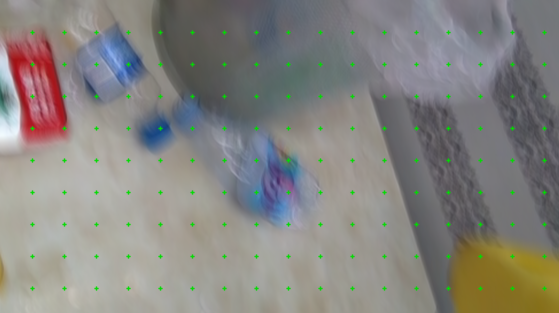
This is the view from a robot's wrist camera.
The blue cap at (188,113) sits 36.3 centimetres from the gripper's fingertips.
